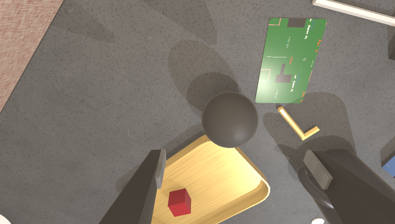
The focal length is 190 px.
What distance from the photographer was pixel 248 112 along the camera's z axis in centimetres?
16.9

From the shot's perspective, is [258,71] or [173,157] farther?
[173,157]

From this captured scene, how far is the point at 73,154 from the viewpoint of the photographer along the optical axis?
0.818ft

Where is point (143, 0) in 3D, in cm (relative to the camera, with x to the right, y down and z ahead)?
(-4.8, -9.8, 16.8)

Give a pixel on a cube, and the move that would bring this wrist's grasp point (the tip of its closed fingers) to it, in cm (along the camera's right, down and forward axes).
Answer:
(179, 202), offset (-4.6, 9.9, 15.1)

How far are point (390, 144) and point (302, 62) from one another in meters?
0.176

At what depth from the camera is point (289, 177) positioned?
10.76 inches

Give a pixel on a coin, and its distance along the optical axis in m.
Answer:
[317, 221], 0.320 m

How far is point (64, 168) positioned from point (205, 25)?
260 millimetres

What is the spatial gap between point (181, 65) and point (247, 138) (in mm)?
97

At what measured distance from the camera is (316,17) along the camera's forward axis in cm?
17.6

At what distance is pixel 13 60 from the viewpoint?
2.184ft

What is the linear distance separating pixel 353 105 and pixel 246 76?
0.132 m

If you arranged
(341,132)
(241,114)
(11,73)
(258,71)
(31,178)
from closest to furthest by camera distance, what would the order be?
1. (241,114)
2. (258,71)
3. (341,132)
4. (31,178)
5. (11,73)

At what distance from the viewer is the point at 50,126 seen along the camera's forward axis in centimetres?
22.9

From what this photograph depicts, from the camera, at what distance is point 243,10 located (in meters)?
0.173

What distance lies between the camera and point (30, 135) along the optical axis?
23.5 centimetres

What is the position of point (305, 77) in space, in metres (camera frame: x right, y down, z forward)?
(0.115, -0.037, 0.202)

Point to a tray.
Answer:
[210,183]

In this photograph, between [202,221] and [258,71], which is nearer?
[258,71]

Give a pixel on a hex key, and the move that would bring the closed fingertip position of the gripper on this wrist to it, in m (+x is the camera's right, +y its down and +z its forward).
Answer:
[356, 11], offset (0.119, -0.113, 0.062)

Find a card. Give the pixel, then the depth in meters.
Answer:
[289, 59], 0.193 meters

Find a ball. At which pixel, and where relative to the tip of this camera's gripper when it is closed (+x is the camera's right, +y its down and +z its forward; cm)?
(230, 119), offset (0.7, -1.7, 5.9)
